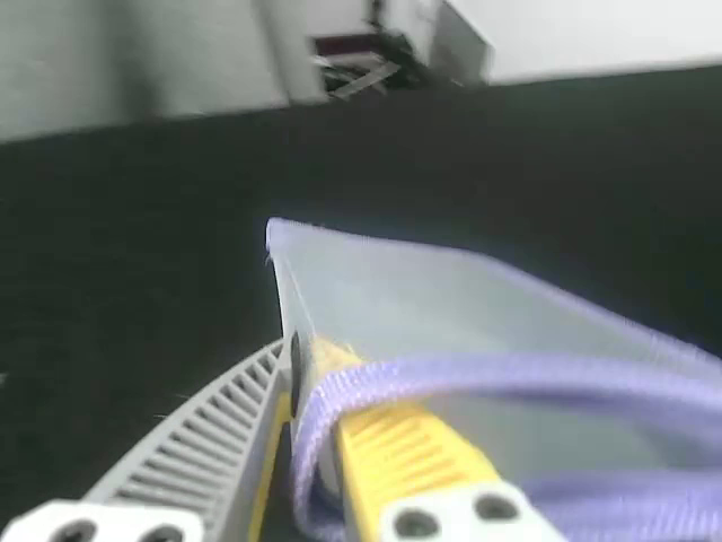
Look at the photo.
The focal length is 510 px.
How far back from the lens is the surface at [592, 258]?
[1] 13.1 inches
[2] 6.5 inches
1
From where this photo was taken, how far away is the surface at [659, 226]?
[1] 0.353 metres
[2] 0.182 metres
1
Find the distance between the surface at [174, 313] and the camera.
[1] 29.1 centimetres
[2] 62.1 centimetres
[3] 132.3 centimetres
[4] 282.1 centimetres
1
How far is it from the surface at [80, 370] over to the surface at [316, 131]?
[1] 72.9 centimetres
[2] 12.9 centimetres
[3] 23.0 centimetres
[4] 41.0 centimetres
3
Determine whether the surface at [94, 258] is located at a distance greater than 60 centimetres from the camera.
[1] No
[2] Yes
1
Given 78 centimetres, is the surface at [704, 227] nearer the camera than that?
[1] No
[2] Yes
2
